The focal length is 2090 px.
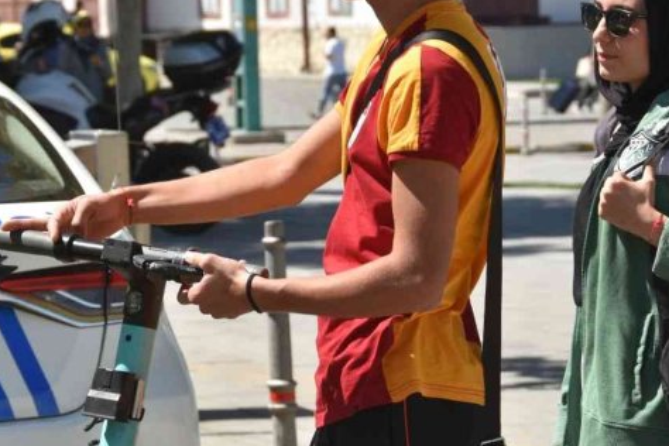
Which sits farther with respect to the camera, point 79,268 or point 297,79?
point 297,79

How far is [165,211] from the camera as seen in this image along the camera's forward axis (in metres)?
3.91

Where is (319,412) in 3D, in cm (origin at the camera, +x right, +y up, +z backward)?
(-3, -33, -365)

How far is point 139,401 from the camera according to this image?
131 inches

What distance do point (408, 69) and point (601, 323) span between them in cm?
82

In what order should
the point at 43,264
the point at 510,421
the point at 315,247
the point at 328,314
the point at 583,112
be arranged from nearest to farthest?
the point at 328,314
the point at 43,264
the point at 510,421
the point at 315,247
the point at 583,112

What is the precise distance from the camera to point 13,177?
20.4 ft

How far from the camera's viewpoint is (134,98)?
57.4ft

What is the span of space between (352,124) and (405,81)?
21 cm

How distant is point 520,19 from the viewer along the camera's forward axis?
49.8 meters

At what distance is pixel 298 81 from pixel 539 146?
74.6ft

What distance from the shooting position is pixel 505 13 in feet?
163

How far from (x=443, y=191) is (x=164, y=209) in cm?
73

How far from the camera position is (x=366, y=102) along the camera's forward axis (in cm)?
355

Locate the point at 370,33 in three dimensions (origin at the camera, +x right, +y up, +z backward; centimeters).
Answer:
(85, 450, -4956)

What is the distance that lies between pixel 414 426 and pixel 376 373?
11cm

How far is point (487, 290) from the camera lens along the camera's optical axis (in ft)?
11.9

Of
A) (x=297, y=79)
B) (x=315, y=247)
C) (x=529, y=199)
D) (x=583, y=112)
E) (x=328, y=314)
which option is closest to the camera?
(x=328, y=314)

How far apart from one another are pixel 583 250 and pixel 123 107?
42.3 ft

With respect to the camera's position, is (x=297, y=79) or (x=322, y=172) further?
(x=297, y=79)

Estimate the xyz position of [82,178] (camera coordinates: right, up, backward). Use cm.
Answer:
(-76, 13, -625)

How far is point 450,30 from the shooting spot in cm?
350

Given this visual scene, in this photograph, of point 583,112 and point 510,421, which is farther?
point 583,112
